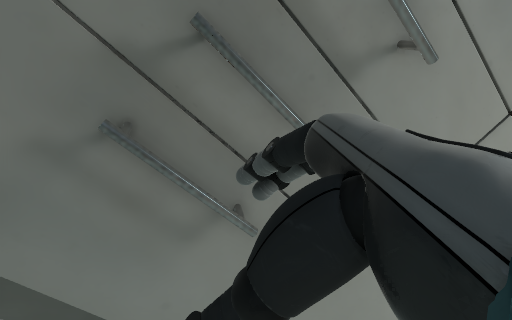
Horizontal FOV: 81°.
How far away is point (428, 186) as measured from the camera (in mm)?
65

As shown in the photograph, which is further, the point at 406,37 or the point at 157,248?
the point at 157,248

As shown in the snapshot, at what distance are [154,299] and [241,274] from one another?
0.366 m

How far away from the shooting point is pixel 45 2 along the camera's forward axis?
259 mm

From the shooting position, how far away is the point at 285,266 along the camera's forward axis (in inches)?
3.43

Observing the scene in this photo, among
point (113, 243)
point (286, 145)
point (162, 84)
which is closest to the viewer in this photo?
point (286, 145)

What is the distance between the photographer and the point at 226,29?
0.298 meters

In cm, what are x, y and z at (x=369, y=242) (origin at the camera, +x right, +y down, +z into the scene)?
(2.8, 2.0, 7.4)

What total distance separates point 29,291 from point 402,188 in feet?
1.801

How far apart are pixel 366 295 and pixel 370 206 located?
0.507m

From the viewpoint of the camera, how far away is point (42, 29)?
26.6 centimetres

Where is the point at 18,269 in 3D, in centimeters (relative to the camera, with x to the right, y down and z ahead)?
(-27.5, 12.7, 35.1)

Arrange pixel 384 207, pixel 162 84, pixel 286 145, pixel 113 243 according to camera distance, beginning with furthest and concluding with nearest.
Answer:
pixel 113 243 > pixel 162 84 > pixel 286 145 > pixel 384 207

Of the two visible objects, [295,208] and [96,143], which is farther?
[96,143]

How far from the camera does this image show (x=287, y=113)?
300 millimetres

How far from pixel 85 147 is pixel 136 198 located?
0.077 m

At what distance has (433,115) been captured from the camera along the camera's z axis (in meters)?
0.392

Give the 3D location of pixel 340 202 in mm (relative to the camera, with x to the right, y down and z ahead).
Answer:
(23, 12, 83)

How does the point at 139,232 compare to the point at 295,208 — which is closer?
the point at 295,208

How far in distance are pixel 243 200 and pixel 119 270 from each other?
0.588 ft

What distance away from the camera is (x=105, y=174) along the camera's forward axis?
1.079ft

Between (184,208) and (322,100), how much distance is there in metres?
0.208

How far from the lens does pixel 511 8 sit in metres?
0.356
